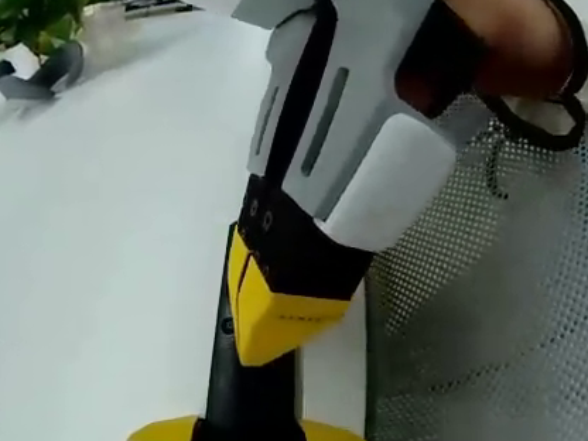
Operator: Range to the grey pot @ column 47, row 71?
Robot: The camera is separated from the grey pot @ column 47, row 71 by 35.5 cm.
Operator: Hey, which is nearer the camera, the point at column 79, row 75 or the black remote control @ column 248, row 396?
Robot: Looking at the point at column 79, row 75 and the black remote control @ column 248, row 396, what sits nearer the lens is the black remote control @ column 248, row 396.
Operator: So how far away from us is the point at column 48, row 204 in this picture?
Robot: The camera sees the point at column 48, row 204 at a depth of 18.9 cm.
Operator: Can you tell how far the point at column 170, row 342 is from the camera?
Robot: From the viewpoint of this photo, the point at column 170, row 342 is 13.2 cm away.
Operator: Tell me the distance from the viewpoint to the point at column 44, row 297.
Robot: From the lens, the point at column 44, row 297 is about 13.4 cm away.
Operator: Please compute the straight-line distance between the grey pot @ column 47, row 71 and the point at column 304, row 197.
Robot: From the grey pot @ column 47, row 71 to the point at column 304, row 197 it is 59.4 cm.
